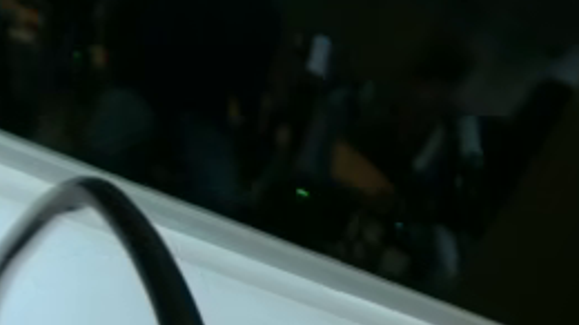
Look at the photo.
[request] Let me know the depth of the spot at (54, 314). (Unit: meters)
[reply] 0.526 m.
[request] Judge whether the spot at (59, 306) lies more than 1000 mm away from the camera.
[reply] No.
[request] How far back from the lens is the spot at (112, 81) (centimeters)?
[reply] 58.9 cm.
